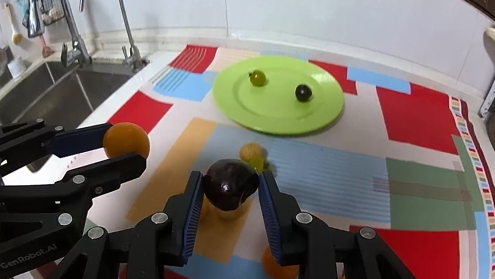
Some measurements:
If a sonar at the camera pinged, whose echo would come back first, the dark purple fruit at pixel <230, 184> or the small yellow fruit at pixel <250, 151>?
the dark purple fruit

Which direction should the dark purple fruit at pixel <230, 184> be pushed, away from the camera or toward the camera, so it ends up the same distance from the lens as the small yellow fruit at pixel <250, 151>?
away from the camera

